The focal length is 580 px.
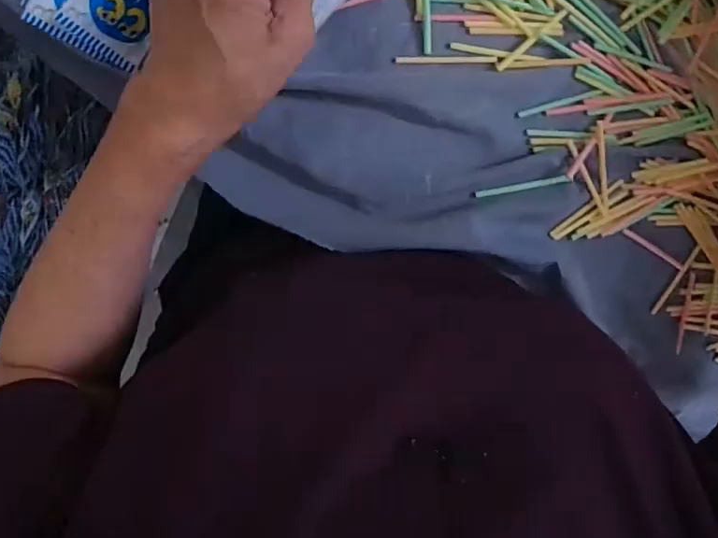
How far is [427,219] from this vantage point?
34.3 cm

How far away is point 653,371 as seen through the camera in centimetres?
38.7

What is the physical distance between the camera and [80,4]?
271mm

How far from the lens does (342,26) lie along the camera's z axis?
32.1 cm

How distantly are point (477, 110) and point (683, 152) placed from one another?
152mm

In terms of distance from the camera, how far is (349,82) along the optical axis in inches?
12.99

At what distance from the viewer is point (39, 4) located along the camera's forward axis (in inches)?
10.65

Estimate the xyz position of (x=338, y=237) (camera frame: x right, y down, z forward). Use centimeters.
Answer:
(-1.2, -1.9, 34.0)

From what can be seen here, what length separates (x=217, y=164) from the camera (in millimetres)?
338

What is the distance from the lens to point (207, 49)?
22.6 centimetres

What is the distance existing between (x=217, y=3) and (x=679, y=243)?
0.344m

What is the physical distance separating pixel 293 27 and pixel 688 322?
1.142 feet

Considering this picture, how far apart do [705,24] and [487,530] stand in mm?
354

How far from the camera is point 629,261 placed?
373 millimetres

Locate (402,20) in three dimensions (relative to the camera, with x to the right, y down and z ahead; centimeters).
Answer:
(2.8, -14.8, 32.3)

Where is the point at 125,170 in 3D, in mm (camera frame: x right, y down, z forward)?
(-114, -46, 263)
